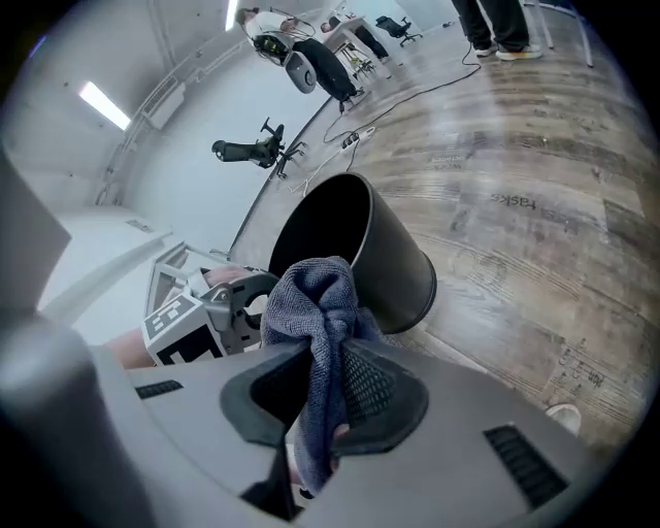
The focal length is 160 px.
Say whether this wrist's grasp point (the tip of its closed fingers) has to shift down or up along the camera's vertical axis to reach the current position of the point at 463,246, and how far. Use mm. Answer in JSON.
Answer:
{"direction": "up", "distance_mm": 87}

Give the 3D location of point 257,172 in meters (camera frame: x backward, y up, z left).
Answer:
(-2.877, 1.915, 1.482)

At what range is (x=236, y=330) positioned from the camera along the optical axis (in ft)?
0.569

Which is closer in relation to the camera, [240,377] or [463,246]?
[240,377]

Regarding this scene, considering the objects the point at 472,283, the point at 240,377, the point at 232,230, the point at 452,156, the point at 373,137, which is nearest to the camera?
the point at 240,377

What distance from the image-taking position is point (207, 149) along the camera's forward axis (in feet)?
7.271

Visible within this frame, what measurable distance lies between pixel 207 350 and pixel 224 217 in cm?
361.1

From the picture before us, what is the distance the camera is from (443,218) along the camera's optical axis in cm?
31.4

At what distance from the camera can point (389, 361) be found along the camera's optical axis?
6.8cm

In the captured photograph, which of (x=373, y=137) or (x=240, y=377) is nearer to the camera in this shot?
(x=240, y=377)

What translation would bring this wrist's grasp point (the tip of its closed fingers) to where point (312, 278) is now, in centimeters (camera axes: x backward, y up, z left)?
(-0.1, 4.2, 0.3)

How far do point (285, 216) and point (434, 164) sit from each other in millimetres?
1087

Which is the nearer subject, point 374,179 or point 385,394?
point 385,394

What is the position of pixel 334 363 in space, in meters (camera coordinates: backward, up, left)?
(-0.095, -0.067, -0.005)

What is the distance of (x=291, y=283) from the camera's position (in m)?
0.104

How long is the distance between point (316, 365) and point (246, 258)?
1955 millimetres

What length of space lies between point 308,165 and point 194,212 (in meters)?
2.834

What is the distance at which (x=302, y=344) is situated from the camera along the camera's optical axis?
3.58 inches

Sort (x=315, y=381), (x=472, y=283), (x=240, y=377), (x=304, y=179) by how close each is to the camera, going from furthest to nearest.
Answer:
(x=304, y=179)
(x=472, y=283)
(x=315, y=381)
(x=240, y=377)

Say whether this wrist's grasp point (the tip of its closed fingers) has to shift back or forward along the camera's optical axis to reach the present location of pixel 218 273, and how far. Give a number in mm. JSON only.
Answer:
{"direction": "forward", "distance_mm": 75}

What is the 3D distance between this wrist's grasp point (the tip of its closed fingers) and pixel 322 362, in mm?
19

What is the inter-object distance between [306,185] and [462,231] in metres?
1.100

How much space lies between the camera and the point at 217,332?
0.130 m

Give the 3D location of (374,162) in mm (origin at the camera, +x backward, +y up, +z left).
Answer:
(-597, 439, -205)

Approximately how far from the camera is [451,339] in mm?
229

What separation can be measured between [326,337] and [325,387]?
3.7cm

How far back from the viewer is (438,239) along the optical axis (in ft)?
1.015
